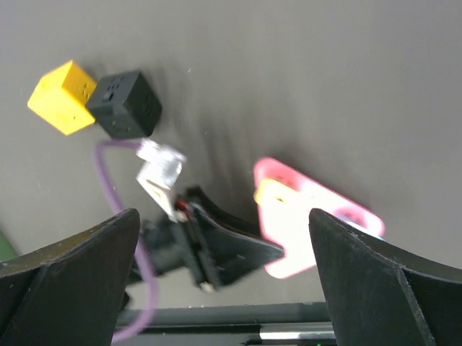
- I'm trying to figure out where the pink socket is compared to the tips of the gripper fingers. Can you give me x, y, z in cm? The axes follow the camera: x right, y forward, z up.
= [5.8, 14.6, -2.7]
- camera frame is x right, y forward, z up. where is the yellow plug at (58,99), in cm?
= [-20.9, 34.0, 9.3]
